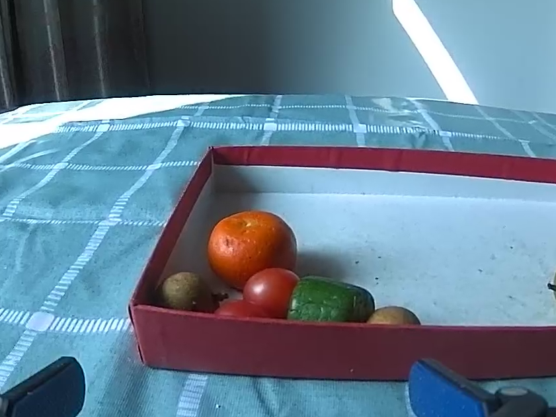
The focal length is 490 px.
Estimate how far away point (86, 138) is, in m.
0.486
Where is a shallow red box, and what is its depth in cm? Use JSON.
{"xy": [473, 233], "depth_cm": 29.3}
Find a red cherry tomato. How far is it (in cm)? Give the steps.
Pixel: (270, 287)
Edge pixels: (246, 282), (290, 297)
Span in the image = √((290 - 246)² + (297 - 282)²) = 46 px
Actual span ≈ 2.1 cm
Distance from the camera = focal length · actual span / span in the image = 490 · 2.1 / 46 = 22.4 cm
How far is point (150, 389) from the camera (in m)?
0.193
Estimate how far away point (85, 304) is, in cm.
24.2
